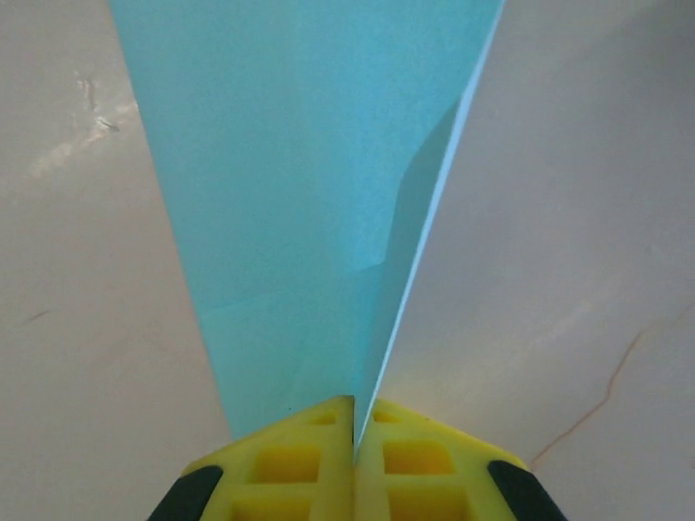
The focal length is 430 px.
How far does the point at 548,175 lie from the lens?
0.10 metres

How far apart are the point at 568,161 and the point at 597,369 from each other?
0.05 meters

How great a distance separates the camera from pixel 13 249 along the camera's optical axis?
9.5 cm

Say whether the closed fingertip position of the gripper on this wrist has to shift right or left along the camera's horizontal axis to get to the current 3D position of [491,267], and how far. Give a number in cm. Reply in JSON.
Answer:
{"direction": "right", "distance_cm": 3.2}

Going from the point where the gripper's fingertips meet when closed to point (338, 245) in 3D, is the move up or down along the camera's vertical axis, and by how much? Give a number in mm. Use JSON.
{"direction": "up", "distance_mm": 38}

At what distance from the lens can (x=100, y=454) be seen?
0.10 m

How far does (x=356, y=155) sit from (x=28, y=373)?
0.09 metres

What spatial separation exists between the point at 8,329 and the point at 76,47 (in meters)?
0.07

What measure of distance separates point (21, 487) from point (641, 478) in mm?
142

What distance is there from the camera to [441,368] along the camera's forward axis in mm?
98

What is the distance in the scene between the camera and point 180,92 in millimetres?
97

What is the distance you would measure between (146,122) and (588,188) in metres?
0.10

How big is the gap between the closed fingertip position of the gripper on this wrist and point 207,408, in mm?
33

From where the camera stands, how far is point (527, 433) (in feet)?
0.32

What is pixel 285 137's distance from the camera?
0.10 metres

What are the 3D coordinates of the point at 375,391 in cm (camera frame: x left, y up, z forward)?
(-0.6, -2.9, 9.4)

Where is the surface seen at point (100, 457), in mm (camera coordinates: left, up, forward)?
(56, -45, 95)

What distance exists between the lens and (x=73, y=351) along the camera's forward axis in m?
0.10

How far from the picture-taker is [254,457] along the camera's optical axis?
0.221 feet

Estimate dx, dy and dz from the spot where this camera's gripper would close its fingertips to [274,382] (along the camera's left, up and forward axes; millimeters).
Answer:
(18, 7, 3)

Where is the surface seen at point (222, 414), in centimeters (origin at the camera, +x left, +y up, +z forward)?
(2.9, -3.5, 9.6)

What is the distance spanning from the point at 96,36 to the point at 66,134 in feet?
0.08
